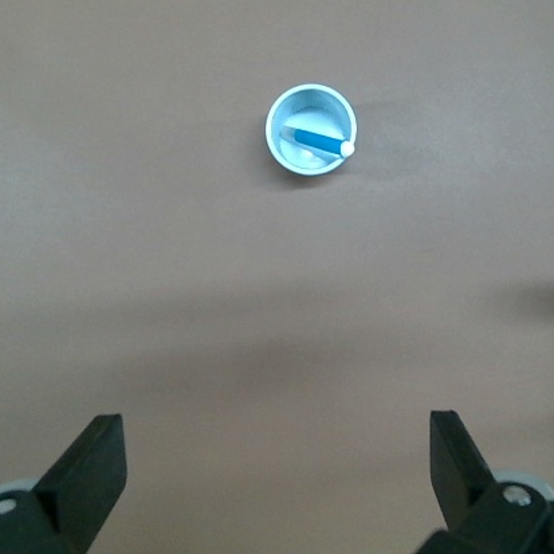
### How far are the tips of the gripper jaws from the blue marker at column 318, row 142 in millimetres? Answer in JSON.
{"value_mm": 402}

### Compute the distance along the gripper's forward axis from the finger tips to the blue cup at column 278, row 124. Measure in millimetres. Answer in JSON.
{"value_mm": 418}

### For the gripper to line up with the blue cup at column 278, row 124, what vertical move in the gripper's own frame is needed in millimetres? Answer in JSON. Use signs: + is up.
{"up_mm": 132}

